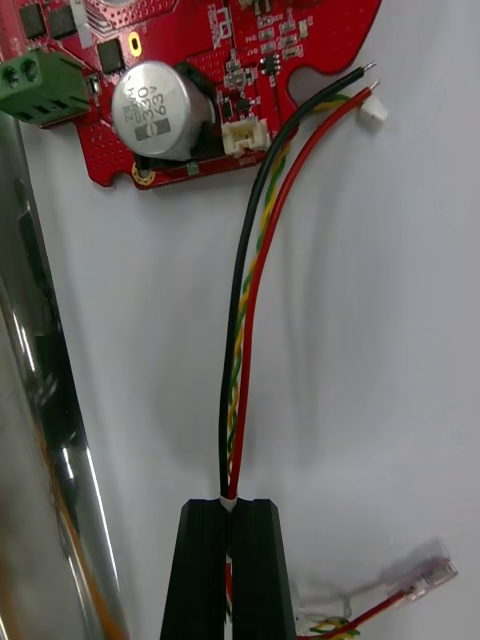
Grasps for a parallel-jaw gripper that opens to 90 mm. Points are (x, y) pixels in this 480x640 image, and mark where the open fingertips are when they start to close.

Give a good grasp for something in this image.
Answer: [[179, 1], [214, 214]]

